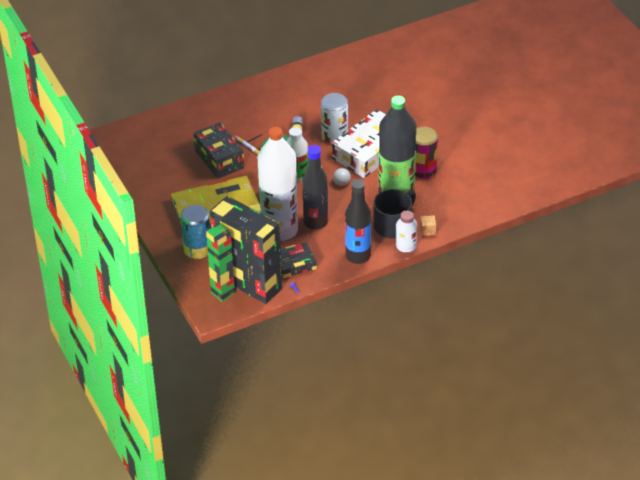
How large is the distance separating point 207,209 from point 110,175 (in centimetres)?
62.2

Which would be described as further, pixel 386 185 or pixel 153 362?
pixel 153 362

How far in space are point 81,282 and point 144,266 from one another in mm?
803

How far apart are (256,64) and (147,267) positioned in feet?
3.09

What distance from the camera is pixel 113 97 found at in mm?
5948

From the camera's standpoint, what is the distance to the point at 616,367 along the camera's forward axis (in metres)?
5.13

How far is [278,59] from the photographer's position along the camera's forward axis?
606.7 cm

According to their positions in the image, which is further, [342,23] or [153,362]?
[342,23]

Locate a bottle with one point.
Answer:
(406, 232)

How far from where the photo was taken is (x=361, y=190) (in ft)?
14.21

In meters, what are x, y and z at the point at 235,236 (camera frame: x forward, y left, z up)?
(4.298, 0.191, 0.008)

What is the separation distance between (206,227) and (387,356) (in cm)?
92.8

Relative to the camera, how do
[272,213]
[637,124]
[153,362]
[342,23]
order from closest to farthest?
[272,213], [637,124], [153,362], [342,23]

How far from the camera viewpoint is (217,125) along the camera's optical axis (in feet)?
15.53

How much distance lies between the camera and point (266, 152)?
436.6 centimetres

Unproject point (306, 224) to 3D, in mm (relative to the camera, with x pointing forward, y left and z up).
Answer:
(4560, 32, 37)

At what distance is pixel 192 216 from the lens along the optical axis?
442.2 cm

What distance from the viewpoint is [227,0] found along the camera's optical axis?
247.47 inches
